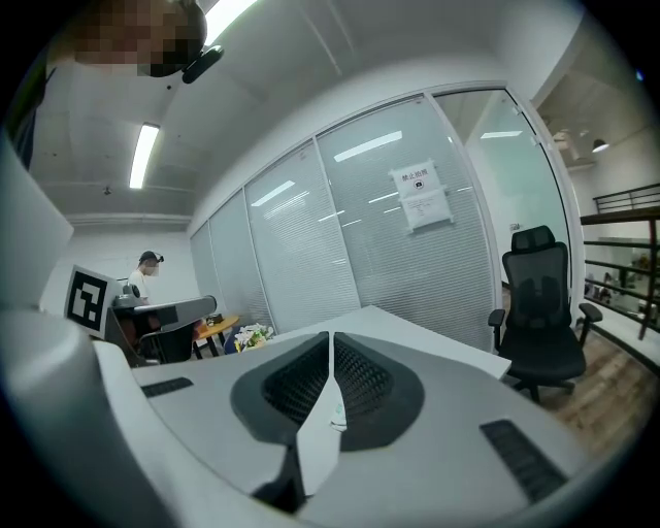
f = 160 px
Input: Camera-wise, the spot at [359, 233] or the spot at [238, 143], which is closer?
Output: spot at [359, 233]
Input: Camera-wise, the spot at [362, 193] or the spot at [226, 226], which is closer?
Output: spot at [362, 193]
Input: Camera-wise, the spot at [319, 260] or the spot at [467, 226], which is closer?
Output: spot at [467, 226]
